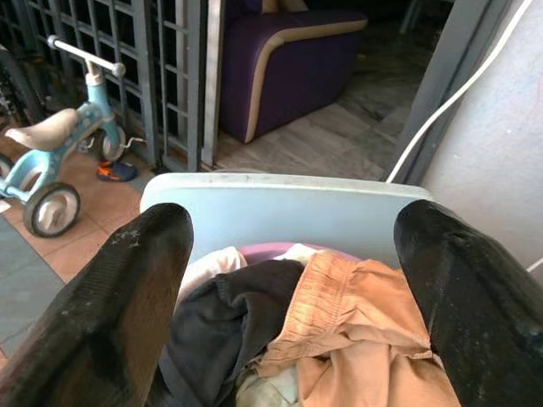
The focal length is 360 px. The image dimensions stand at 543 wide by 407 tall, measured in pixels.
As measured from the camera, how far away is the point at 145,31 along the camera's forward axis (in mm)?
1061

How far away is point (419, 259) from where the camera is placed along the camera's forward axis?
88 mm

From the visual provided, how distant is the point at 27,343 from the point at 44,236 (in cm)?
115.1

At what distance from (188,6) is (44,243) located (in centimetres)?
78.7

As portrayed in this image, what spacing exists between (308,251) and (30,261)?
0.937 metres

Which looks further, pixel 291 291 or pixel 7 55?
pixel 7 55

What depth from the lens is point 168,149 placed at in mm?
1317

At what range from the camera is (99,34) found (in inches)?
47.96

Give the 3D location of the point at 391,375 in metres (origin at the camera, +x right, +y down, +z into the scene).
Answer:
(0.097, 0.139, 0.290)

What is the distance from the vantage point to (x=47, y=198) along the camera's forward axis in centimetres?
99.6

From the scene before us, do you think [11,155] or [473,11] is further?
[11,155]

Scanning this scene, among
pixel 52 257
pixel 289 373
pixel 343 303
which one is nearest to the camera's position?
pixel 343 303

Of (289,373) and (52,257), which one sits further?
(52,257)

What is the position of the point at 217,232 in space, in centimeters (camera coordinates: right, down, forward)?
(-6.4, 3.4, 42.9)

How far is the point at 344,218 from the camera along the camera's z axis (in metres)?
0.440

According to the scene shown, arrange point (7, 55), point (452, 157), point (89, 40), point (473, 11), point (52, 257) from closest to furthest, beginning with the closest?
point (473, 11) → point (452, 157) → point (52, 257) → point (7, 55) → point (89, 40)

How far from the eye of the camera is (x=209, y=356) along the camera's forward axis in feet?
0.866

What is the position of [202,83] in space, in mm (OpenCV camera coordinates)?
(-208, -364, 1082)

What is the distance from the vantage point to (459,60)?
0.640 meters

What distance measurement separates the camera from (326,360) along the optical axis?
1.037 ft

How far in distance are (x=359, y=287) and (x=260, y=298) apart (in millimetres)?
86

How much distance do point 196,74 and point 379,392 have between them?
99.4cm

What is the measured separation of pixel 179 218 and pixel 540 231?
2.840 feet
